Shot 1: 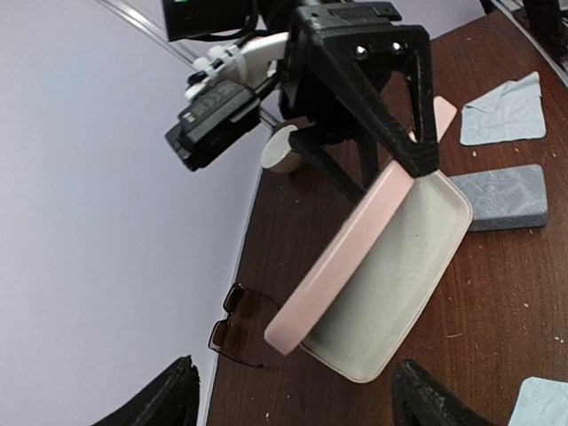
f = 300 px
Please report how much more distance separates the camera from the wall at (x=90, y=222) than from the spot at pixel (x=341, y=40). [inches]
Approx. 14.5 inches
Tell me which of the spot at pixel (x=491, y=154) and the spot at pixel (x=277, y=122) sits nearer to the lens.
The spot at pixel (x=491, y=154)
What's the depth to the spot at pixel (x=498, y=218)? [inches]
Approx. 10.9 inches
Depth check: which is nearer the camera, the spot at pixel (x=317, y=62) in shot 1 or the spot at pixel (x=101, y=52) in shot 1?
The spot at pixel (x=317, y=62) in shot 1
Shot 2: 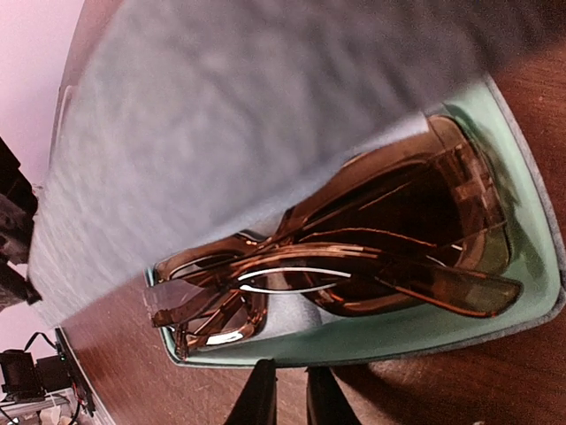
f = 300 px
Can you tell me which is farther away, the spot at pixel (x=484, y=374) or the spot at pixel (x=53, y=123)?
The spot at pixel (x=53, y=123)
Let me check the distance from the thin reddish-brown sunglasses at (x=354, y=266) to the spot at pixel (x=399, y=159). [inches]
Approx. 1.2 inches
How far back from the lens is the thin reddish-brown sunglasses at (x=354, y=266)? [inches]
Approx. 3.2 inches
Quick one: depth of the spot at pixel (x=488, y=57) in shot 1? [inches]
Approx. 16.0 inches
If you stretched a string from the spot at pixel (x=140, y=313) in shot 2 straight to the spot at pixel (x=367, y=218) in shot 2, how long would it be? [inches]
Approx. 6.9 inches
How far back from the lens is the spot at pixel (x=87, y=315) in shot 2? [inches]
Approx. 10.9 inches
